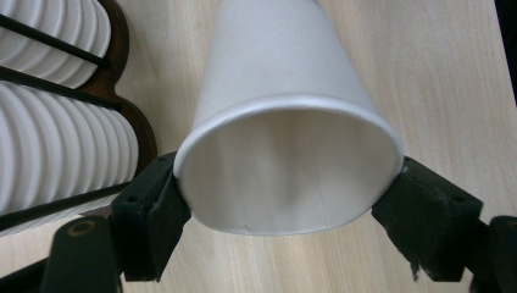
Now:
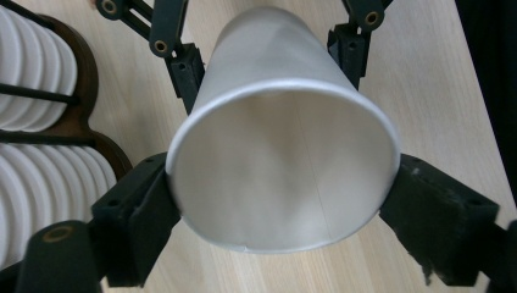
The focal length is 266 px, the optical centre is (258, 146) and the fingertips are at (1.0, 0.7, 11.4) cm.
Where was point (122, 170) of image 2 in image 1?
[145, 136]
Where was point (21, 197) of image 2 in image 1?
[56, 147]
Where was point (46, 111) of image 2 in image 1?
[79, 70]
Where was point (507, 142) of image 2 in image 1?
out of view
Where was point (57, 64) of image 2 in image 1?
[94, 24]
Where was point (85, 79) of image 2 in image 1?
[117, 45]
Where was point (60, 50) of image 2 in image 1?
[97, 12]
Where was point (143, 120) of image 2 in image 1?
[169, 90]
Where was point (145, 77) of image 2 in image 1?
[176, 48]
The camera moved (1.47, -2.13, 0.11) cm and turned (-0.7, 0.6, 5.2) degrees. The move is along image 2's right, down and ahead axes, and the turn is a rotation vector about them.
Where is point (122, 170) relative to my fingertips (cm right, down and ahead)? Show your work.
Same point in image 1: (145, 136)
Lens distortion: small
Without the rotation = (145, 136) rotated by (0.7, -0.6, -5.2) degrees = (141, 143)
Shift in y = 143 − 170 = -27 px
Pixels from centre = 143 − 146 = -3 px
Depth = (focal length × move down − pixels from centre × move ahead) ÷ shift = (266 × (-2.13) − (-3) × 0.11) ÷ (-27) = (-566.58 − (-0.33)) ÷ (-27) = -566.25 ÷ (-27) = 21.0 cm
Right of the camera = (x − centre x) × depth ÷ focal length = (122 − 258) × 21.0 ÷ 266 = -10.7 cm
Down from the camera = (y − centre y) × depth ÷ focal length = (170 − 146) × 21.0 ÷ 266 = 1.9 cm
Offset = (right, down, depth) − fingertips = (-10.7, 1.9, 21.0) − (1.0, 0.7, 11.4) = (-11.7, 1.2, 9.6) cm
Would the fingertips close on that exact spot? no
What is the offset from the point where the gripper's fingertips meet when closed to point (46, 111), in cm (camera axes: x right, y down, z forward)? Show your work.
Same point in image 1: (79, 70)
Lens distortion: small
Without the rotation = (79, 70) rotated by (0.7, -0.6, -5.2) degrees = (68, 83)
Shift in y = 83 − 111 = -28 px
Pixels from centre = 83 − 146 = -63 px
Depth = (focal length × move down − pixels from centre × move ahead) ÷ shift = (266 × (-2.13) − (-63) × 0.11) ÷ (-28) = (-566.58 − (-6.93)) ÷ (-28) = -559.65 ÷ (-28) = 20.0 cm
Right of the camera ≈ -16.1 cm
Down from the camera ≈ -2.7 cm
Offset = (right, down, depth) − fingertips = (-16.1, -2.7, 20.0) − (1.0, 0.7, 11.4) = (-17.1, -3.4, 8.6) cm
Would the fingertips close on that exact spot? no
